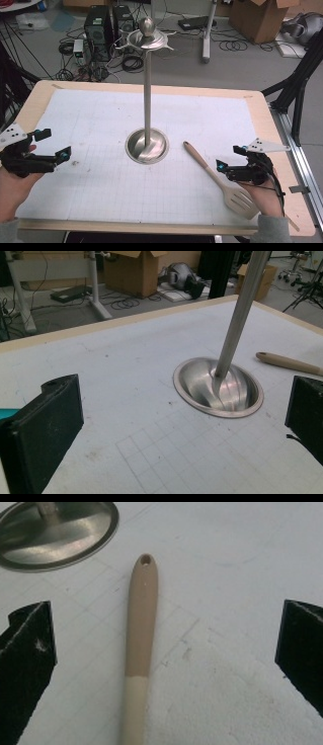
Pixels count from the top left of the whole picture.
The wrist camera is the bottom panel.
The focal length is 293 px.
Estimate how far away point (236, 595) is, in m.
0.239
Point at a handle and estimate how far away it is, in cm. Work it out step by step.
Position in the image: (139, 640)
Opposite edges: (125, 660), (150, 662)
Apparent span = sqrt((150 - 125)^2 + (662 - 660)^2) = 25 px
True span: about 1.7 cm
Distance = focal length * true span / apparent span = 293 * 1.7 / 25 = 19.9 cm
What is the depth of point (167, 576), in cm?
25.8
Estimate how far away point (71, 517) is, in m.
0.320
